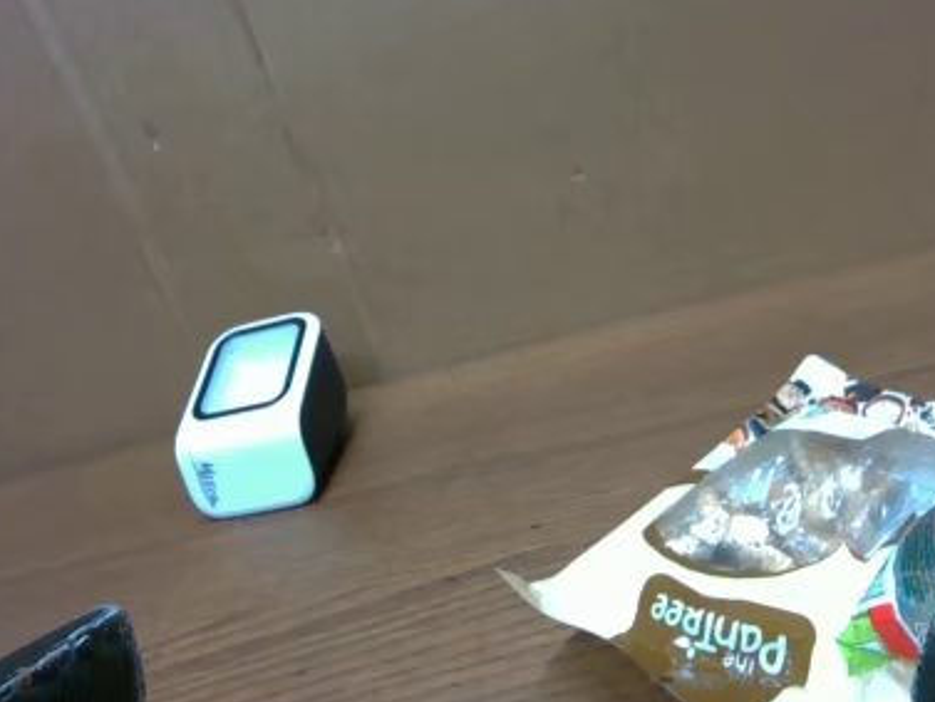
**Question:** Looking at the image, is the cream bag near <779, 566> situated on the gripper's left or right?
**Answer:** right

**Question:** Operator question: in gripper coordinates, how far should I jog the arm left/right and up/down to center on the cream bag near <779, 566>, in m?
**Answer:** 0.099 m to the right and 0.132 m down

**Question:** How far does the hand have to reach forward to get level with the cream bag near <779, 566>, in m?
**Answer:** about 0.180 m

